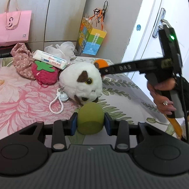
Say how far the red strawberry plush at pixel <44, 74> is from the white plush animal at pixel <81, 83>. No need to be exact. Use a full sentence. Taking depth into account, the red strawberry plush at pixel <44, 74> and the white plush animal at pixel <81, 83> are 9 cm apart.
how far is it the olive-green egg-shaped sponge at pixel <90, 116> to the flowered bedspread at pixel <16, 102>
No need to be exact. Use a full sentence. The real-world distance between the olive-green egg-shaped sponge at pixel <90, 116> and the flowered bedspread at pixel <16, 102> is approximately 14 cm.
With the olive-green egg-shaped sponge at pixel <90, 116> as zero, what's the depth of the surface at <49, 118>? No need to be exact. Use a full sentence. Seen from the camera, the surface at <49, 118> lies further off than the olive-green egg-shaped sponge at pixel <90, 116> by about 3 cm.
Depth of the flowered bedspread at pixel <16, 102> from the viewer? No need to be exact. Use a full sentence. The distance between the lens and the flowered bedspread at pixel <16, 102> is 16 cm.
